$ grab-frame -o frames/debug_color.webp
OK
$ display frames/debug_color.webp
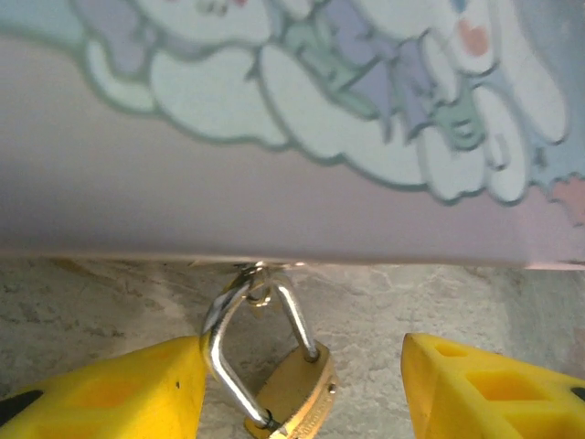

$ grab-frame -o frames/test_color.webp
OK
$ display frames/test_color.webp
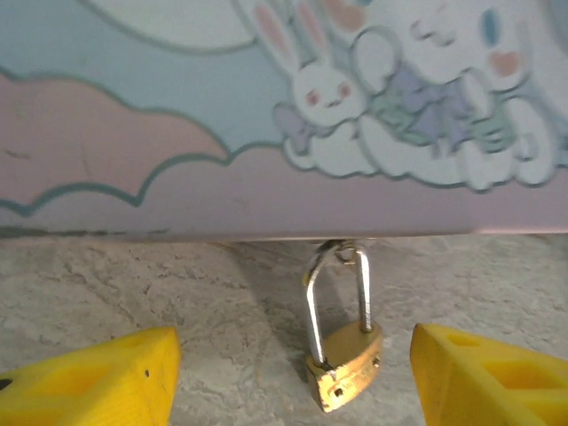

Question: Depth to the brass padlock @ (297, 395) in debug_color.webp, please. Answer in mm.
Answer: 98 mm

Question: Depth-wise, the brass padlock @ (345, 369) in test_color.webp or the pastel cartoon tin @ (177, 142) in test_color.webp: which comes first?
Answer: The pastel cartoon tin

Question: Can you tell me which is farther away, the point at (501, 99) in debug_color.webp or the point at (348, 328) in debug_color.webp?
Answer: The point at (348, 328) in debug_color.webp

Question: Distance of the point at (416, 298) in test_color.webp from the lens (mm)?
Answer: 160 mm

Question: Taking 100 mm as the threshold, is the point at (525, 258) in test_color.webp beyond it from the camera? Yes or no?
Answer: Yes

